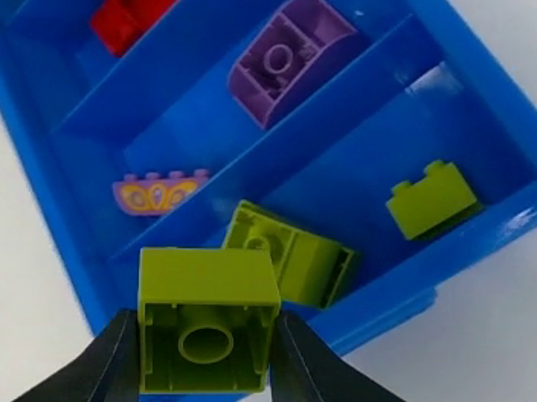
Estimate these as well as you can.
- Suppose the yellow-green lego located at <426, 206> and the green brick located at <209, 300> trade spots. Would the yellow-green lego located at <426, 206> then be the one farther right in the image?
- no
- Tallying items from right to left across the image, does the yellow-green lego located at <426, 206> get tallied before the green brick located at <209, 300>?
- yes
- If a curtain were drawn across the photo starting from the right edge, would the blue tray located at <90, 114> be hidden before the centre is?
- no
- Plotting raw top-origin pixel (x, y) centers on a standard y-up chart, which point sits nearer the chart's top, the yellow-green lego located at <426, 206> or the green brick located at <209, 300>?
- the green brick
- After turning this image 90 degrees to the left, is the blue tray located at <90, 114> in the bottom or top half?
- bottom
